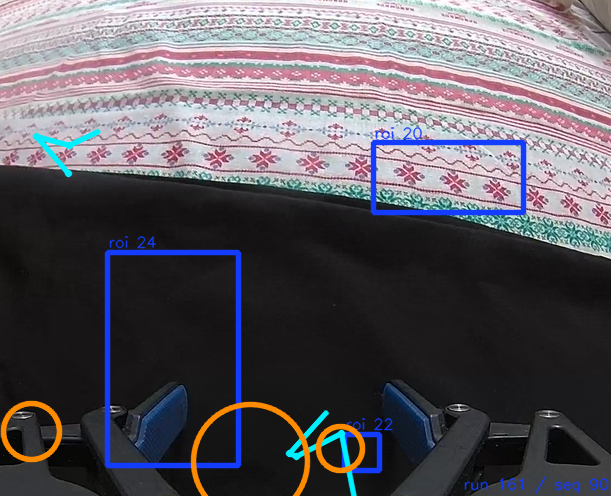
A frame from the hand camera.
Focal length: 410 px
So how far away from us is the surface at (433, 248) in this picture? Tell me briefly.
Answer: Somewhere near 18.8 centimetres.
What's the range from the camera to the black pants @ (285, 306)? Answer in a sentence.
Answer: The black pants @ (285, 306) sit about 17.0 centimetres away.
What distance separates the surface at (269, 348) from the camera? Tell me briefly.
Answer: 16.0 centimetres.
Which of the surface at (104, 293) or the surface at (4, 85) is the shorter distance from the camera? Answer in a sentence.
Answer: The surface at (104, 293) sits closer.
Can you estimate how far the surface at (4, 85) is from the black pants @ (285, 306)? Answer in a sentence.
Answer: They're about 36.1 centimetres apart.
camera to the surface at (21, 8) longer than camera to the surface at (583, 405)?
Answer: Yep
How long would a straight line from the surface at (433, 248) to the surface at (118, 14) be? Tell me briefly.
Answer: Straight line: 40.5 centimetres.
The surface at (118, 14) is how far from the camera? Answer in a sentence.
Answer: It's 36.5 centimetres away.
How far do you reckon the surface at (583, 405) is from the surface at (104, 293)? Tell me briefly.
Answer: roughly 22.4 centimetres
